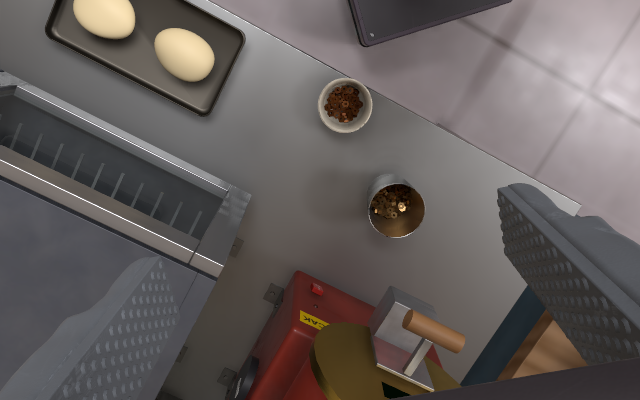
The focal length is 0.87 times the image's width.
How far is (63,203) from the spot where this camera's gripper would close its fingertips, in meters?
0.47

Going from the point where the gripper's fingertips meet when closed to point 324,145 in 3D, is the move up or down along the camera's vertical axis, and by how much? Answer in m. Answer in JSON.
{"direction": "up", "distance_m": 0.103}

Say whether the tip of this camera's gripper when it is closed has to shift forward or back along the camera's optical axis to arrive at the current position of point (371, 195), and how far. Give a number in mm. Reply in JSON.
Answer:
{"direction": "forward", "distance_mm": 635}

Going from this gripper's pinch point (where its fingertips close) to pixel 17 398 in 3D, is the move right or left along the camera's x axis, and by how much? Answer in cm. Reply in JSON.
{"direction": "left", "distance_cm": 6.6}

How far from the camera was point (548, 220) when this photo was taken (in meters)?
0.14

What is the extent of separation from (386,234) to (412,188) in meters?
0.09

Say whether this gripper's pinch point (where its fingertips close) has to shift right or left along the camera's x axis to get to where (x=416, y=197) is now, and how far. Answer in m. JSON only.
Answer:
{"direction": "right", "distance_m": 0.143}

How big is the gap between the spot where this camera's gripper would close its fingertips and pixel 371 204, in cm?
69.3

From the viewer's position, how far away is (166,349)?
615 mm

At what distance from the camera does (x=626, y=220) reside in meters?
1.82

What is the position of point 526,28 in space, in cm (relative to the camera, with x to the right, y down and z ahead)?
(61.0, -50.7, 165.2)

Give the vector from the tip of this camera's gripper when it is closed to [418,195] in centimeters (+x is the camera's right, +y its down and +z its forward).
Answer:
(14.2, -2.5, 64.2)

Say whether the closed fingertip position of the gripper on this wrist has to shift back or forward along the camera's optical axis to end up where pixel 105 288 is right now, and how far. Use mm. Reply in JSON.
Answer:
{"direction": "forward", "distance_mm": 409}

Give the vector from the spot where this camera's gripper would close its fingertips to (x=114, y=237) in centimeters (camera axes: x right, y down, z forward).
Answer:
(-21.6, 2.0, 39.3)

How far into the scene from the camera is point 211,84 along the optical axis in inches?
33.02

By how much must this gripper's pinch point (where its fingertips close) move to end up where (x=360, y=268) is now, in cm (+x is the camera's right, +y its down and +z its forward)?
(6.3, 9.5, 74.2)

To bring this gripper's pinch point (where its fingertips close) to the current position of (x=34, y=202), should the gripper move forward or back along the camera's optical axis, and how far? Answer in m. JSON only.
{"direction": "forward", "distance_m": 0.382}

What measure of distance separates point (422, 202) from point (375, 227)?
77 mm

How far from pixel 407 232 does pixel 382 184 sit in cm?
8.1

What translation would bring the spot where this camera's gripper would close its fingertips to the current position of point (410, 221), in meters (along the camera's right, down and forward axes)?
(0.134, 0.014, 0.665)
